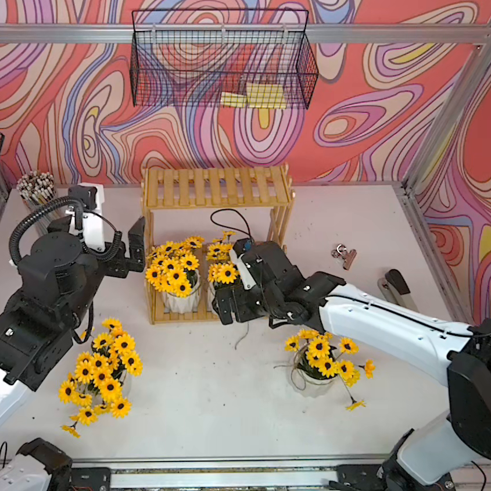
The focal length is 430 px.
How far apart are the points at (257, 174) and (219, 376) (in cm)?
42.3
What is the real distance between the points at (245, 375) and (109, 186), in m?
0.669
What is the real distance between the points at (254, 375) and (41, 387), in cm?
50.7
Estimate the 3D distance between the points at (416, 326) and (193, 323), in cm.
49.7
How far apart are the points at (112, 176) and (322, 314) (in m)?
0.817
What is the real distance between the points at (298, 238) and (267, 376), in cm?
38.3
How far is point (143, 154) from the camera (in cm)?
119.0
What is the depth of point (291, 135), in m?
1.153
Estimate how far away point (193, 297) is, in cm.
91.1
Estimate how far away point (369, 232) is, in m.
1.127
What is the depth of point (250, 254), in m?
0.695
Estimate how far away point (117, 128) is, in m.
1.131
